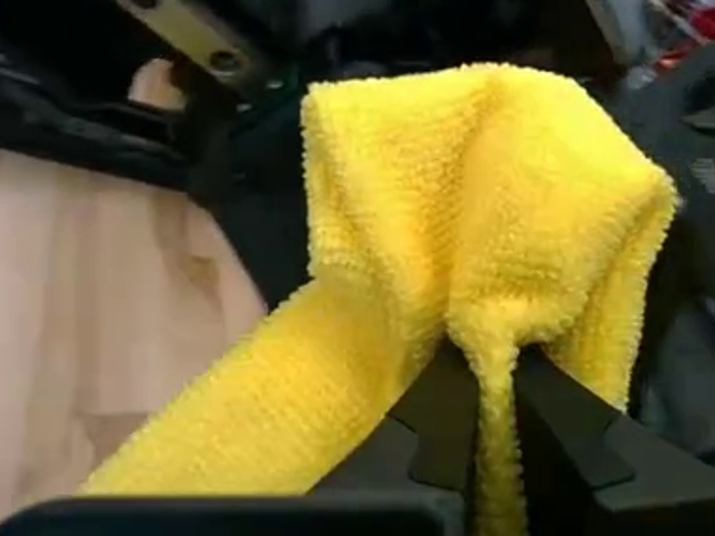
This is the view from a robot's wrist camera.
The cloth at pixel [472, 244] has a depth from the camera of 10 cm.
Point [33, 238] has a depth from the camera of 38 cm.
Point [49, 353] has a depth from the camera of 33 cm.
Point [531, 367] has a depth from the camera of 9 cm.
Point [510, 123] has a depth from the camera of 10 cm.
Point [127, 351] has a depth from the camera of 35 cm.
